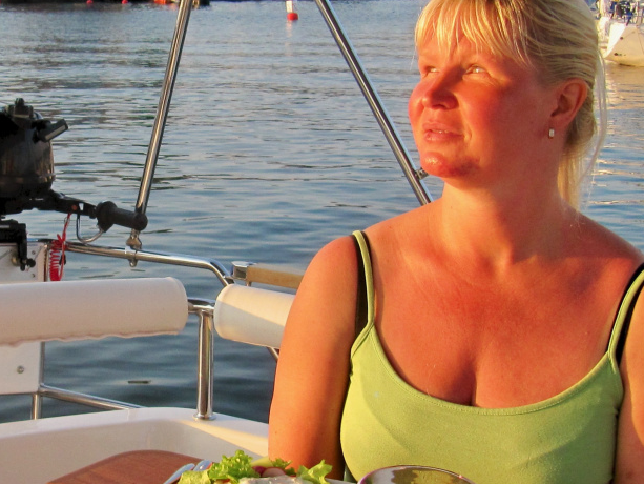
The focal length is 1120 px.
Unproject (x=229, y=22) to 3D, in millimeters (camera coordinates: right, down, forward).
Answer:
(-3335, -7920, 40428)

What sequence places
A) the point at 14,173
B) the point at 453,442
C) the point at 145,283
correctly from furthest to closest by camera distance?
the point at 14,173
the point at 145,283
the point at 453,442

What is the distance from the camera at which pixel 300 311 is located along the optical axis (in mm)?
1720

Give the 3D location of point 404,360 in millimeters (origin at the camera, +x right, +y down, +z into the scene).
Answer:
(116, 169, 1640)

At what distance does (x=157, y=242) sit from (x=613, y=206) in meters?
5.54

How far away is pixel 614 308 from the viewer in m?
1.63

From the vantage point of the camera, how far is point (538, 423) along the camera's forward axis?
1.54 m

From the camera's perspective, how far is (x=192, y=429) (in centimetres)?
222

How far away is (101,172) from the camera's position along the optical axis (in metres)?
12.5

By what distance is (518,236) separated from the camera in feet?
5.50

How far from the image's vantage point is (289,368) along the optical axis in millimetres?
1717

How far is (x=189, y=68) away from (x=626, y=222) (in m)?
14.1

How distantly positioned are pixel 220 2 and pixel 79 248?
5368 centimetres

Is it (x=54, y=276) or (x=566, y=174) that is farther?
(x=54, y=276)

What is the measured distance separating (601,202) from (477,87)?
1164 centimetres

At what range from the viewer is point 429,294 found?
167 centimetres

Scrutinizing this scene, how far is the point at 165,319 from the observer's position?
196 cm

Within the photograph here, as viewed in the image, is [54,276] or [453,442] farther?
[54,276]

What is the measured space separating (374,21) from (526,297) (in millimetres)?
42002

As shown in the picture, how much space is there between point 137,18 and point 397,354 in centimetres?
4055

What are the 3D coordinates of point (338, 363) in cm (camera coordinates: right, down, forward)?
(2, 18, 169)

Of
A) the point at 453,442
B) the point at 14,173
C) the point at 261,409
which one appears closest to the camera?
the point at 453,442

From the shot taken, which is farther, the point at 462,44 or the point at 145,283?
the point at 145,283
